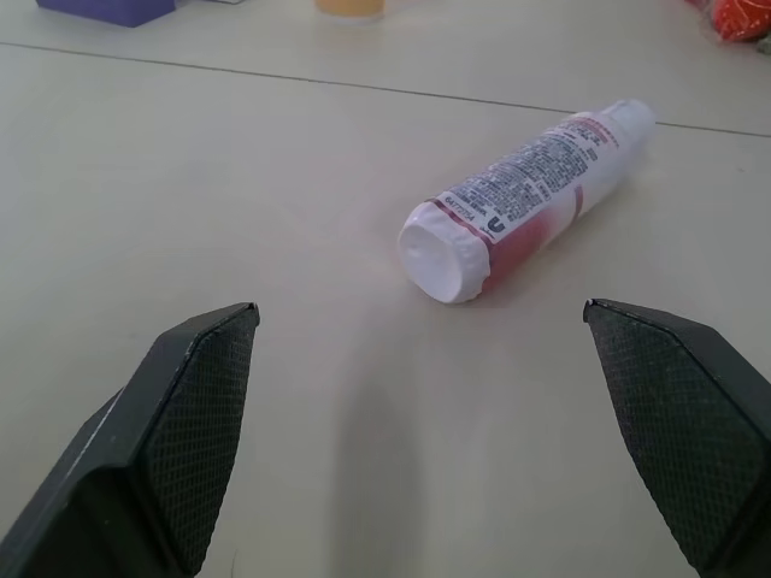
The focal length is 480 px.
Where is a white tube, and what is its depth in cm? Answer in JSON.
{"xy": [470, 235], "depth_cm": 15.9}
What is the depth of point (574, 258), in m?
0.20
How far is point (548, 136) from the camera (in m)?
0.20
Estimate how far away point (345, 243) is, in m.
0.20
